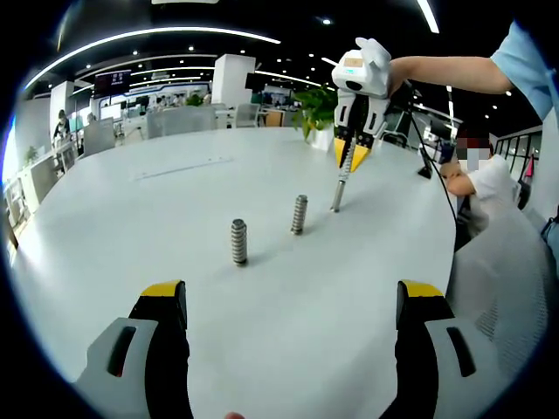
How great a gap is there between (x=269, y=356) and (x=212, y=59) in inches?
264.74

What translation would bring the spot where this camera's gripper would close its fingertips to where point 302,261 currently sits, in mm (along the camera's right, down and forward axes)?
(15, 11, 100)

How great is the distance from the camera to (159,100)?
4.061m

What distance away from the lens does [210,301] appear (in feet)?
0.497

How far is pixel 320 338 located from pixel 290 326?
30 millimetres

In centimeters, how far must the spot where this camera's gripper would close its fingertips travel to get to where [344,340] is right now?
8.3

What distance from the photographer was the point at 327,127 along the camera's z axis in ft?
2.193

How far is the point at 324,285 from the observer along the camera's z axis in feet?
0.613

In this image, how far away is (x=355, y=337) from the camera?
13.1cm

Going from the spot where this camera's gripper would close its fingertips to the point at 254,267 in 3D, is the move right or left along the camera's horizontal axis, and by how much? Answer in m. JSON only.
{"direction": "left", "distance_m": 0.040}

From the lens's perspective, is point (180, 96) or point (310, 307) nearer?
point (310, 307)

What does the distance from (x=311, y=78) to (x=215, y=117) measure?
5976 millimetres

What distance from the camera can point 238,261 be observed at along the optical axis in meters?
0.195

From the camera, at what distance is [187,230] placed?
234 millimetres

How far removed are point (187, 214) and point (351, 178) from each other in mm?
413

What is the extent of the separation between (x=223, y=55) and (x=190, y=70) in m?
1.460

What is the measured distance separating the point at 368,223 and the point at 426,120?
6393 millimetres

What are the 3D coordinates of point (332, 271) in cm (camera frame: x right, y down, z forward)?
(5.3, 8.0, 20.5)

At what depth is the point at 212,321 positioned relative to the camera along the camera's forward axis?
0.133 metres

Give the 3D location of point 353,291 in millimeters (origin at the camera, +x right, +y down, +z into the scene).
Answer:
(73, 97, 180)

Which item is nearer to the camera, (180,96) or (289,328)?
(289,328)

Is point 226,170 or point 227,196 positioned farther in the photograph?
point 226,170

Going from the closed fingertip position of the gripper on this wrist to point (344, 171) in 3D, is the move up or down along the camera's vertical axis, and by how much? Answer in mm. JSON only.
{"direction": "up", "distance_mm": 111}

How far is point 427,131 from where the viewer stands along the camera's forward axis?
416.8 cm

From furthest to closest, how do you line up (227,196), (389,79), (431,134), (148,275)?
1. (431,134)
2. (227,196)
3. (389,79)
4. (148,275)

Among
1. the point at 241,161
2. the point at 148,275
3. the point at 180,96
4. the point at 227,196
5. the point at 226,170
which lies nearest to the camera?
the point at 148,275

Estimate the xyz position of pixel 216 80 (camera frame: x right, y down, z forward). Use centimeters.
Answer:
(-207.9, -360.5, 424.6)
